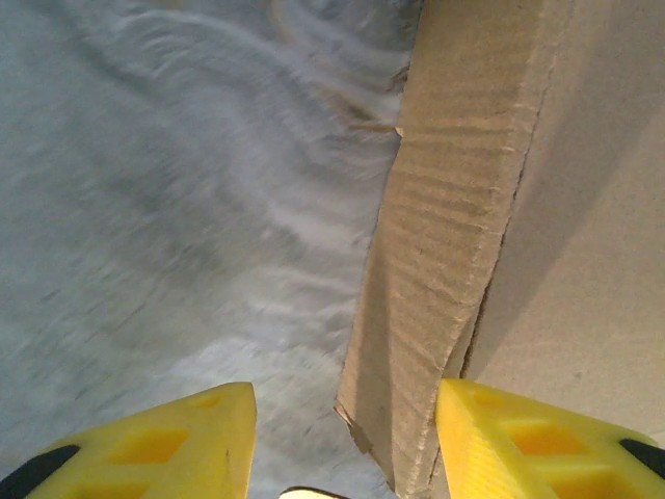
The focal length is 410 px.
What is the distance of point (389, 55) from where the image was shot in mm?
108

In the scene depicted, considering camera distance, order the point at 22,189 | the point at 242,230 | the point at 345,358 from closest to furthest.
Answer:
the point at 22,189, the point at 242,230, the point at 345,358

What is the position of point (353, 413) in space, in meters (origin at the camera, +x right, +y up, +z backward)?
(0.005, -0.051, -0.126)

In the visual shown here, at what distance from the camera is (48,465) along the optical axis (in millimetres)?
59

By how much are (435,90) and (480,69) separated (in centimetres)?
1.5

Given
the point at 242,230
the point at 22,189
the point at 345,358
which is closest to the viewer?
the point at 22,189

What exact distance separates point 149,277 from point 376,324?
6.2 cm

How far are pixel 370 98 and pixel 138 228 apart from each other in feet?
0.218

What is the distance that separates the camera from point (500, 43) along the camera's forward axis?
85 mm

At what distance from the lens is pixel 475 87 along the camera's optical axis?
0.300 ft

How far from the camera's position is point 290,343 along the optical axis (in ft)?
0.389

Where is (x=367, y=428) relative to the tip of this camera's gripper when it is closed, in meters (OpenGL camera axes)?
(0.007, -0.018, -0.027)

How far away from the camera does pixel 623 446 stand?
61 mm

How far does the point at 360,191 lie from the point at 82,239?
0.069 m

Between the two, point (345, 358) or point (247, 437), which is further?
point (345, 358)

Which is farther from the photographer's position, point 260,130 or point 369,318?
point 369,318

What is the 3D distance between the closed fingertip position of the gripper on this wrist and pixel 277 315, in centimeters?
3.3

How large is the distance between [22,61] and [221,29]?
3.8cm

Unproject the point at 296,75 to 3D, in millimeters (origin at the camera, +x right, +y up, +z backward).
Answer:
(-10, 42, -98)

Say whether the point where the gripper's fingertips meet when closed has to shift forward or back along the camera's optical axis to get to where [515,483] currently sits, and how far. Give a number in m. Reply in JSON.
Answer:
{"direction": "back", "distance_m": 0.039}

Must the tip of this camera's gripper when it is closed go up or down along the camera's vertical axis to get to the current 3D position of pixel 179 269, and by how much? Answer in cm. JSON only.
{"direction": "up", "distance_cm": 3.0}

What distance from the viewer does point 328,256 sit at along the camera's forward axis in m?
0.116

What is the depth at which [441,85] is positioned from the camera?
101mm

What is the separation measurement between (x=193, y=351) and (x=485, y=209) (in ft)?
0.261

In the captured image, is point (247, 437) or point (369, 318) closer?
point (247, 437)

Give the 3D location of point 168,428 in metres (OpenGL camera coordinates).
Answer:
(-0.030, -0.031, -0.071)

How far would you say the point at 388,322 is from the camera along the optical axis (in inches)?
4.46
